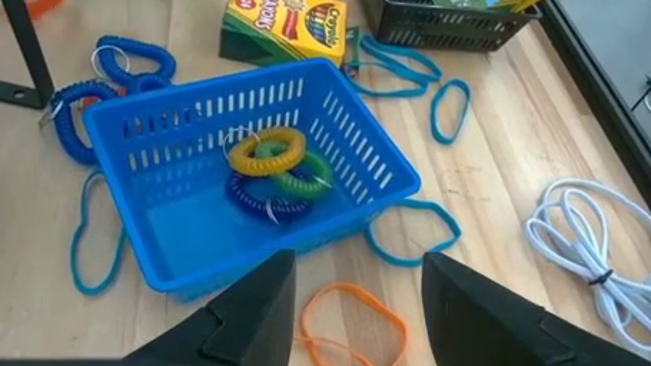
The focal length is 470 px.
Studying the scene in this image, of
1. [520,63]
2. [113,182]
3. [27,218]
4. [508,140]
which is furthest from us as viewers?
[520,63]

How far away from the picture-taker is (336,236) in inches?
11.15

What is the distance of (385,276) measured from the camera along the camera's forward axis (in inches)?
11.27

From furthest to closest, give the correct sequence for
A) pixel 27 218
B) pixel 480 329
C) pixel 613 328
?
1. pixel 613 328
2. pixel 27 218
3. pixel 480 329

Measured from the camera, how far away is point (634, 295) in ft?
0.98

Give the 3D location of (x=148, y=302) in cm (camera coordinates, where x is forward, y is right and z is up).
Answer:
(24.4, -9.4, -6.3)

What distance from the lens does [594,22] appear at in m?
2.33

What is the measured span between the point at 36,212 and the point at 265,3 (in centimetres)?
22.9

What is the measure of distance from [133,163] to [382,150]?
149 millimetres

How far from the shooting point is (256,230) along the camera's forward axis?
28.1 cm

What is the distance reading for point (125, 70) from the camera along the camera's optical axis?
0.33m

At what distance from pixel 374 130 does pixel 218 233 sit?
11.1cm

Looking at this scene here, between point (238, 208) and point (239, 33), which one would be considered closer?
point (238, 208)

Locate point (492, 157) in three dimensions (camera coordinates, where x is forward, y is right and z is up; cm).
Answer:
(37.2, 13.4, 2.0)

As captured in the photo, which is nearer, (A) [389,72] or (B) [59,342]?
(B) [59,342]

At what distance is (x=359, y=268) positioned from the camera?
0.29 meters

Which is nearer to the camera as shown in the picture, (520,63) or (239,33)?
(239,33)

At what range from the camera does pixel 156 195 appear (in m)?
0.28

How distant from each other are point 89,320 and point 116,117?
0.11 metres

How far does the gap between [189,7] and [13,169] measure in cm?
19.8

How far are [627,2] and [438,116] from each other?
2.85 meters

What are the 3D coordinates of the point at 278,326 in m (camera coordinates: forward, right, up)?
(0.081, -0.008, -0.025)

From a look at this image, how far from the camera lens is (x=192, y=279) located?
7.88 inches
